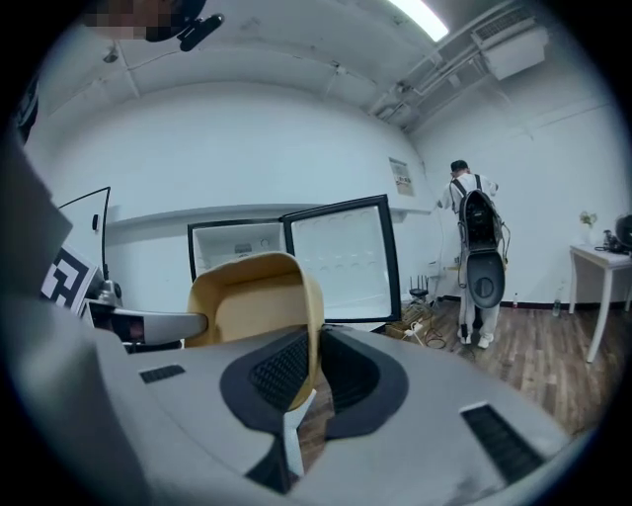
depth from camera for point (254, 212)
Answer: About 106.2 cm from the camera.
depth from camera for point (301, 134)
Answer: About 118.5 cm from the camera.
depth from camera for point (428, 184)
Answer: About 204.4 cm from the camera.
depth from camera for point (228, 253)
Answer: About 71.5 cm from the camera.
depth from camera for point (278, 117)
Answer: About 109.4 cm from the camera.
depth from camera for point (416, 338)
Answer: About 131.0 cm from the camera.
